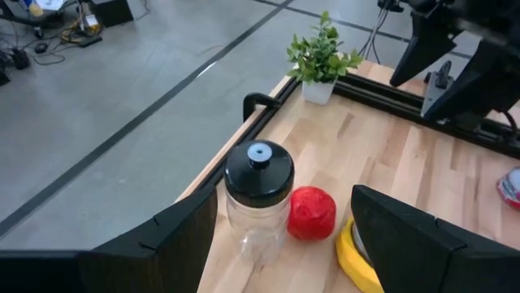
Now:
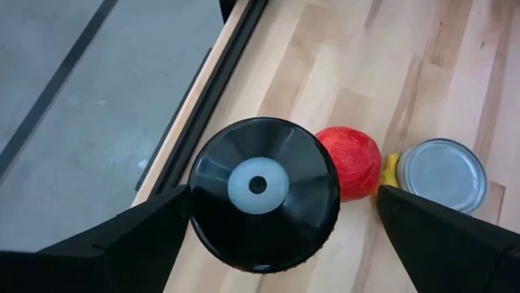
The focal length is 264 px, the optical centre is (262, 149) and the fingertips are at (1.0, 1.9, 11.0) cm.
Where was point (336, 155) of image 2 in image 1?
[305, 200]
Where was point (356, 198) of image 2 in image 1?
[319, 237]
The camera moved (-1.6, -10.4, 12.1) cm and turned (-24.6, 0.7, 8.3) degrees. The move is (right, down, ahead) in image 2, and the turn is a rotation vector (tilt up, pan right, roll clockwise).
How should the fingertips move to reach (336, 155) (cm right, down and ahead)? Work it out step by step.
Match in image 1: (305, 200)
Lens distortion: small
With the camera's turn undone = (305, 200) rotated by (24.6, -0.7, -8.3) degrees = (301, 79)
Parallax in y = 79 - 155 = -76 px
Pixels from centre = 79 - 149 = -70 px
Depth = (focal length × move down - pixels from centre × move ahead) / parallax = (264 × (-10.4) - (-70) × 12.1) / (-76) = (-2745.6 - (-847)) / (-76) = -1898.6 / (-76) = 25.0 cm
Right of the camera = (x - centre x) × depth / focal length = (336 - 262) × 25.0 / 264 = 7.0 cm
Down from the camera = (y - centre y) × depth / focal length = (155 - 149) × 25.0 / 264 = 0.6 cm
From the fingertips = (right, down, depth) - fingertips = (7.0, 0.6, 25.0) - (1.0, 1.9, 11.0) = (6.0, -1.3, 14.0) cm
Between the fingers? no
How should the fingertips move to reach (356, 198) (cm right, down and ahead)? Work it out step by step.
Match in image 1: (319, 237)
Lens distortion: small
With the camera's turn undone = (319, 237) rotated by (24.6, -0.7, -8.3) degrees = (317, 112)
Parallax in y = 112 - 198 = -86 px
Pixels from centre = 112 - 149 = -37 px
Depth = (focal length × move down - pixels from centre × move ahead) / parallax = (264 × (-10.4) - (-37) × 12.1) / (-86) = (-2745.6 - (-447.7)) / (-86) = -2297.9 / (-86) = 26.7 cm
Right of the camera = (x - centre x) × depth / focal length = (356 - 262) × 26.7 / 264 = 9.5 cm
Down from the camera = (y - centre y) × depth / focal length = (198 - 149) × 26.7 / 264 = 5.0 cm
From the fingertips = (right, down, depth) - fingertips = (9.5, 5.0, 26.7) - (1.0, 1.9, 11.0) = (8.5, 3.1, 15.7) cm
Between the fingers? no
